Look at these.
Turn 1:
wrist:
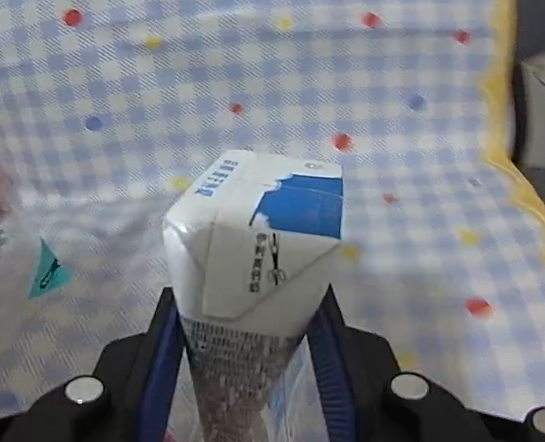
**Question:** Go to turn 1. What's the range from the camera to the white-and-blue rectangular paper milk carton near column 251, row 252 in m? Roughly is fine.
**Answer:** approx. 0.10 meters

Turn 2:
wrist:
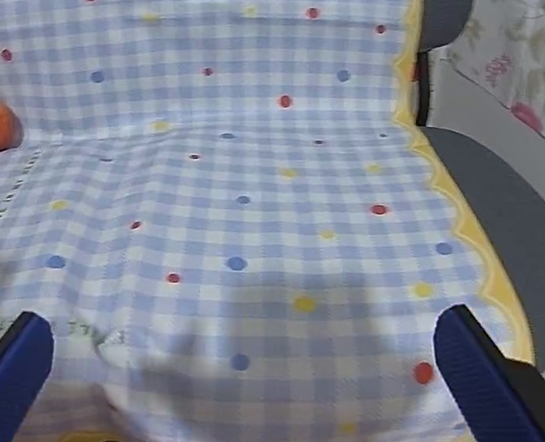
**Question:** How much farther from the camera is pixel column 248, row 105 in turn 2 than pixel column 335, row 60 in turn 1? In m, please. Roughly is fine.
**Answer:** 0.18 meters

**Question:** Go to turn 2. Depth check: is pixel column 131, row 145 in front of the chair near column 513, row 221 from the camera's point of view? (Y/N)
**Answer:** N

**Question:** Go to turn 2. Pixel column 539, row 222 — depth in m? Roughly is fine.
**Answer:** approx. 0.40 meters

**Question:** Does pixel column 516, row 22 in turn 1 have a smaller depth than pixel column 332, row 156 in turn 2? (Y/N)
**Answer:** Y

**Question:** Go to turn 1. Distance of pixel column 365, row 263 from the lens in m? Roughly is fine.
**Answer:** approx. 0.32 meters

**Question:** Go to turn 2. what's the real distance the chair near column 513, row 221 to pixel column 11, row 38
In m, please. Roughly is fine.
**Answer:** approx. 0.56 meters

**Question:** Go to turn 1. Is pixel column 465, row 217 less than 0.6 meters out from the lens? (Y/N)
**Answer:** Y

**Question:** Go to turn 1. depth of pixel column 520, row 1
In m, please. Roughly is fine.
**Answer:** approx. 0.34 meters

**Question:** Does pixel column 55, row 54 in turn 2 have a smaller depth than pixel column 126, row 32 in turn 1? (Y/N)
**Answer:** N

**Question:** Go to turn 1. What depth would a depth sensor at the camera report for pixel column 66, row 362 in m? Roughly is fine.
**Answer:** approx. 0.25 meters

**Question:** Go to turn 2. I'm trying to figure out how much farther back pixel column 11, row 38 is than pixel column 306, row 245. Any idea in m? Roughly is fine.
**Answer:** approx. 0.07 meters

